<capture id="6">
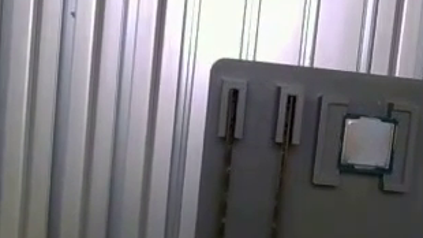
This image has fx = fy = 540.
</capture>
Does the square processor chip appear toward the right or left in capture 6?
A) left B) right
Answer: B
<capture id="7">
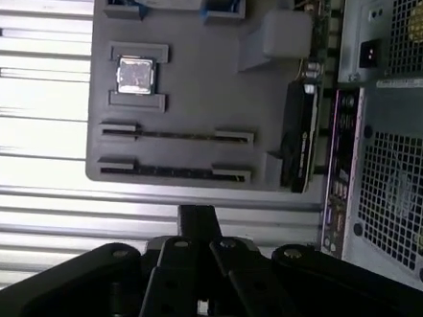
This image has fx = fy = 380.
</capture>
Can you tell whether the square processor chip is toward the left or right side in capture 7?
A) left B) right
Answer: A
